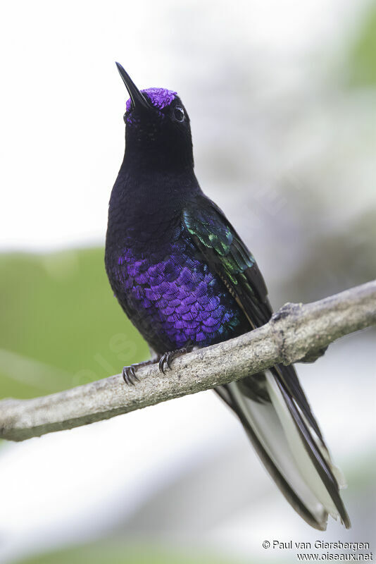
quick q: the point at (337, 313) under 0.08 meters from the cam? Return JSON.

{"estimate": false}

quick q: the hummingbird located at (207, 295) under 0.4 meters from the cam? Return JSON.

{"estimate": true}

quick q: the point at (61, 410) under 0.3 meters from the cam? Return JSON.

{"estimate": true}

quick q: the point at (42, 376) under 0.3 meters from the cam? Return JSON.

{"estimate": true}

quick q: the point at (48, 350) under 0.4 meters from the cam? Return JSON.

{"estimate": true}

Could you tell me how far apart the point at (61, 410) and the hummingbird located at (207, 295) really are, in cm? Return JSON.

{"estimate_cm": 4.2}

